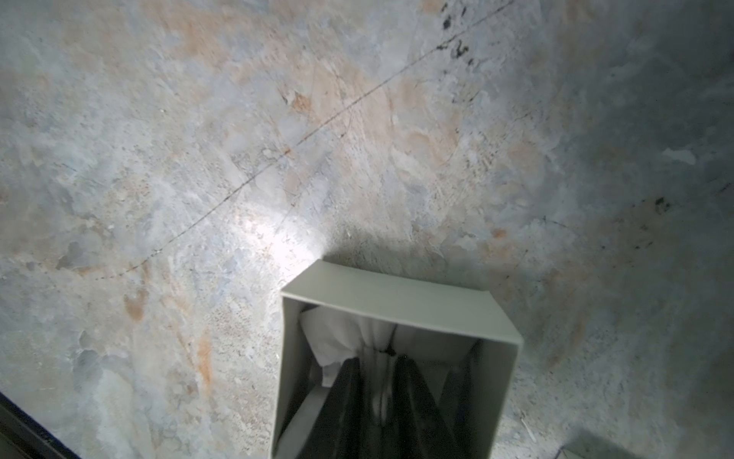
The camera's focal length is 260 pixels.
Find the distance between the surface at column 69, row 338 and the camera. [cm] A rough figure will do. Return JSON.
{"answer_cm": 13}
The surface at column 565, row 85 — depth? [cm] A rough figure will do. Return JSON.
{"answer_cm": 9}
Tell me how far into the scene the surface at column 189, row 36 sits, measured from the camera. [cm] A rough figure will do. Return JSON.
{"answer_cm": 11}
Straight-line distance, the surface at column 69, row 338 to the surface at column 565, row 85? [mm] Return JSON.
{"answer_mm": 251}
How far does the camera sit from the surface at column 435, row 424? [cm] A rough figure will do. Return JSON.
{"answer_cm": 6}
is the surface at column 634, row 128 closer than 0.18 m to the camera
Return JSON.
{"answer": true}
